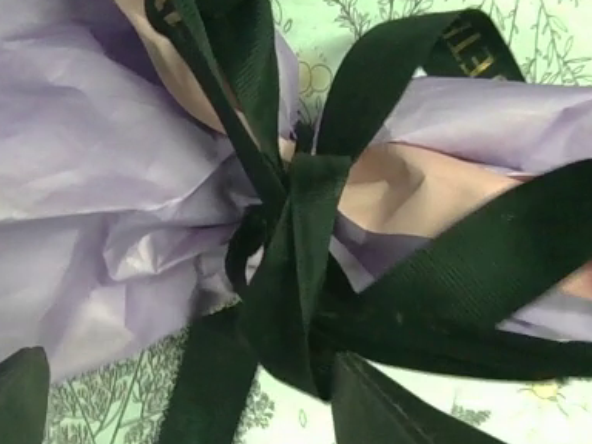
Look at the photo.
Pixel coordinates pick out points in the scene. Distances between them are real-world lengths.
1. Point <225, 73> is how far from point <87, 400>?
About 11.6 cm
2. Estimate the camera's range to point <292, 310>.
About 13.5 cm
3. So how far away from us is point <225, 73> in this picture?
About 13.8 cm
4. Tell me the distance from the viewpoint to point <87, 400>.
About 19.8 cm
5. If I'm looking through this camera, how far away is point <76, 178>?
About 14.0 cm
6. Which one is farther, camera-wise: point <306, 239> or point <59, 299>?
Point <59, 299>
